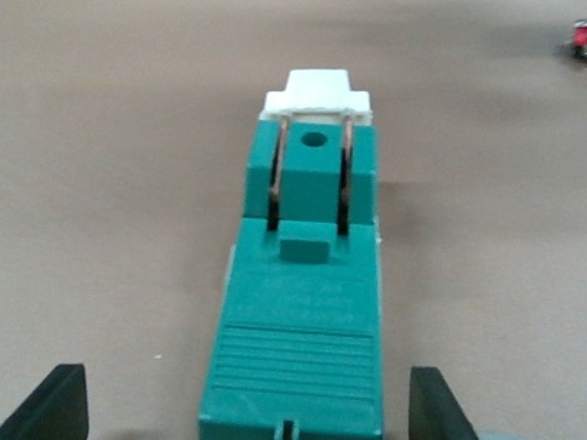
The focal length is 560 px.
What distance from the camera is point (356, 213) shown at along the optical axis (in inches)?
6.86

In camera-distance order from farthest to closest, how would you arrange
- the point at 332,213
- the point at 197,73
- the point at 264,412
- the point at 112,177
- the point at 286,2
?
the point at 286,2, the point at 197,73, the point at 112,177, the point at 332,213, the point at 264,412

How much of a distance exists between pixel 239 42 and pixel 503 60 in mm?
164

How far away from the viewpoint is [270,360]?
0.470 feet

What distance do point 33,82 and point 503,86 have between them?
26.8cm

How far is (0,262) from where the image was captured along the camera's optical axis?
208mm

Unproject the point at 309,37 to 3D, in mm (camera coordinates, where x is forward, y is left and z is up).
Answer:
(356, -10, 119)

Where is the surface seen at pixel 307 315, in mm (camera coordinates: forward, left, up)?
(152, -4, -26)

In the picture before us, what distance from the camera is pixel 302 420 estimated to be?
0.132 metres

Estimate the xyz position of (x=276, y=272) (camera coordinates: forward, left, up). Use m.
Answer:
(0.163, 0.005, -0.015)

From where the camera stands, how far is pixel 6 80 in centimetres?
31.4

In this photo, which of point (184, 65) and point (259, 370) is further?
point (184, 65)

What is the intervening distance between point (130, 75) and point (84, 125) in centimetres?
5.5

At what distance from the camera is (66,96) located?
299 mm

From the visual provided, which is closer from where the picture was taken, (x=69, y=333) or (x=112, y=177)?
(x=69, y=333)

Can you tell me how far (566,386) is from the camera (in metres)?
0.170

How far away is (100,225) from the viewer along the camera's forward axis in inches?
8.79

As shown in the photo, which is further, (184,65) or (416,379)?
(184,65)

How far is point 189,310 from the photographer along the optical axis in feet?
0.627

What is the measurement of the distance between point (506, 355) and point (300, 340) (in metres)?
0.074

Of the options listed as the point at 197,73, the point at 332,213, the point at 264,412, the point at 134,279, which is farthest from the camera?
the point at 197,73

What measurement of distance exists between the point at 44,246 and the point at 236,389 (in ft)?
0.383

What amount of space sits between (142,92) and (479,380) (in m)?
0.227
